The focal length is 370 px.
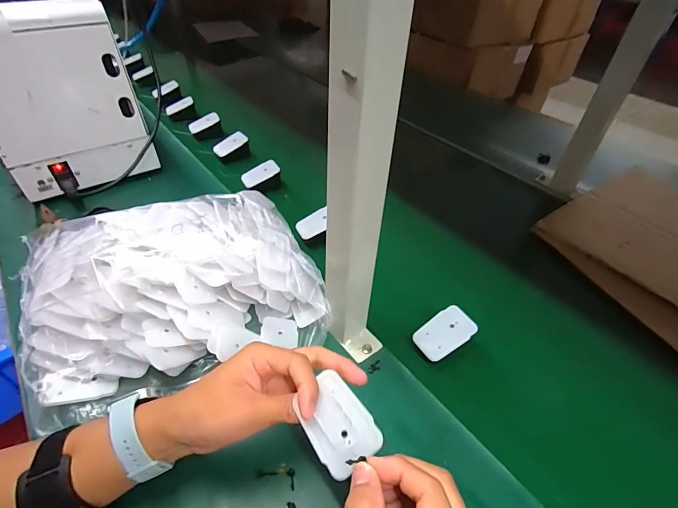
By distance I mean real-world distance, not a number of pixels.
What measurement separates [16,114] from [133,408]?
51.7 centimetres

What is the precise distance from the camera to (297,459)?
346 mm

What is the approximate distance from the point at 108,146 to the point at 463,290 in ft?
2.211

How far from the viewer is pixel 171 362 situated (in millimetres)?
389

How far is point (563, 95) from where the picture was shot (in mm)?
2381

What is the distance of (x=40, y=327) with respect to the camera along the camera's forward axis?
0.397 metres

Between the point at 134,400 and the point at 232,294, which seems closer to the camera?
the point at 134,400

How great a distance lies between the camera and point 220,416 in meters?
0.271

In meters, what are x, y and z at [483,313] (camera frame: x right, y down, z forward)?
(0.263, 0.109, 0.664)

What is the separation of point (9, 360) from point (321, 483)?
1.814 ft

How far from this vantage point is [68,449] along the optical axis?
0.286 meters

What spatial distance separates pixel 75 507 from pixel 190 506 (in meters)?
0.087

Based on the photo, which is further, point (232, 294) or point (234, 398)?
point (232, 294)

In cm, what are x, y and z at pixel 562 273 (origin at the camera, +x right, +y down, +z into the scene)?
(36.4, 3.2, 59.6)

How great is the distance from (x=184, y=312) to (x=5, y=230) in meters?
0.465

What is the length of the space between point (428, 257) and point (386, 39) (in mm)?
521

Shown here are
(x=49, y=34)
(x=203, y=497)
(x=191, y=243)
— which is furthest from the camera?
(x=49, y=34)

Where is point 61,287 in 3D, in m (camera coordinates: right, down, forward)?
(-0.310, 0.038, 0.409)

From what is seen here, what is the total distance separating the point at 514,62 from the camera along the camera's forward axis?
141.0 cm

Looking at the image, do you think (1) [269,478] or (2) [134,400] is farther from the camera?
(1) [269,478]

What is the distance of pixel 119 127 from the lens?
624 millimetres

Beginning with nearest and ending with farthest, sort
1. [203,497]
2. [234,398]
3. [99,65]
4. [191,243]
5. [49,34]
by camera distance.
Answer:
1. [234,398]
2. [203,497]
3. [191,243]
4. [49,34]
5. [99,65]

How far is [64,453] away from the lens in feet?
0.933
